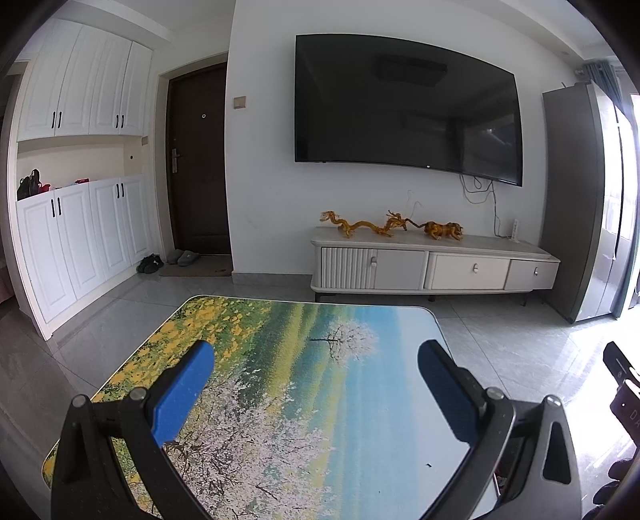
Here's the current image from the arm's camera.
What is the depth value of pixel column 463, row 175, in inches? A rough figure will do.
52 in

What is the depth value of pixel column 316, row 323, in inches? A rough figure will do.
19 in

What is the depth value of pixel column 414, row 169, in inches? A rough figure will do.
52 in

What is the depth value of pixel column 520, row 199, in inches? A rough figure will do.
51 in

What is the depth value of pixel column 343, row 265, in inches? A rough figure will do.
51 in

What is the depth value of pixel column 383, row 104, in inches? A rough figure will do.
45 in

